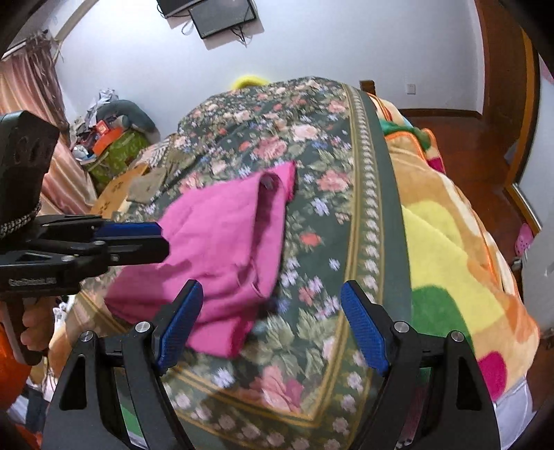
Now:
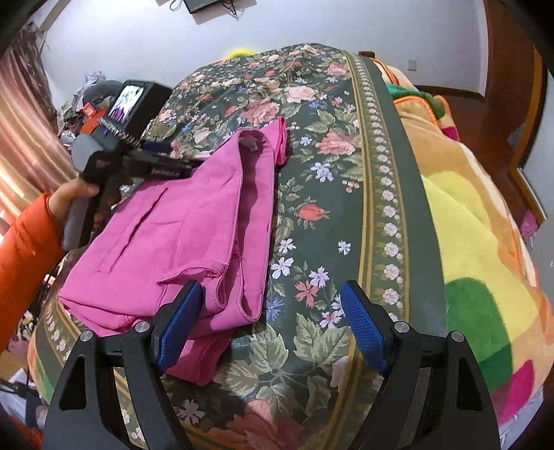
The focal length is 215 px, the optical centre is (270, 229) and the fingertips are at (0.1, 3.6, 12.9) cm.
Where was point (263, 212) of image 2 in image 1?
[275, 237]
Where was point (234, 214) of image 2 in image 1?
[250, 235]
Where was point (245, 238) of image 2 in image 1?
[259, 254]
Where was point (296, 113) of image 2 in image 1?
[301, 152]
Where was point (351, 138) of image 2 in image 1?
[346, 175]
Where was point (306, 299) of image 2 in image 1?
[306, 300]
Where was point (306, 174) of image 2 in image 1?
[307, 207]
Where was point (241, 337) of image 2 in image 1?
[259, 325]
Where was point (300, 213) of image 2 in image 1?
[302, 239]
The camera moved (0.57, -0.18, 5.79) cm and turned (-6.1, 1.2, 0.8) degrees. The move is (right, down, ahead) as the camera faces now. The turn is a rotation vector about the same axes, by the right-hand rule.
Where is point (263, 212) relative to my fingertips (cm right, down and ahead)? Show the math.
Same point in image 1: (275, 237)
Lens distortion: small
Corrected for the turn = (275, 237) rotated by (6.1, -1.2, -0.8) degrees = (270, 214)
Parallax in x = 270 - 263 = 7 px, too small to triangulate
Depth ≈ 16.3 cm
Right of the camera = (x - centre x) · depth / focal length = (263 - 270) · 16.3 / 215 = -0.5 cm
Down from the camera = (y - centre y) · depth / focal length = (212 - 229) · 16.3 / 215 = -1.3 cm
From the fingertips = (right, down, depth) - fingertips = (-0.5, -1.3, 16.3) - (0.1, 3.6, 12.9) = (-0.6, -4.9, 3.4) cm
Between the fingers? no
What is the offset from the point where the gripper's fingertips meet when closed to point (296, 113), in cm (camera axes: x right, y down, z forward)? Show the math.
Same point in image 1: (301, 152)
Lens distortion: too large to triangulate
Depth ≈ 27.0 cm
Right of the camera ≈ 3.6 cm
Down from the camera ≈ -16.4 cm
From the fingertips = (right, down, depth) - fingertips = (3.6, -16.4, 27.0) - (0.1, 3.6, 12.9) = (3.5, -20.0, 14.1) cm
Between the fingers? no
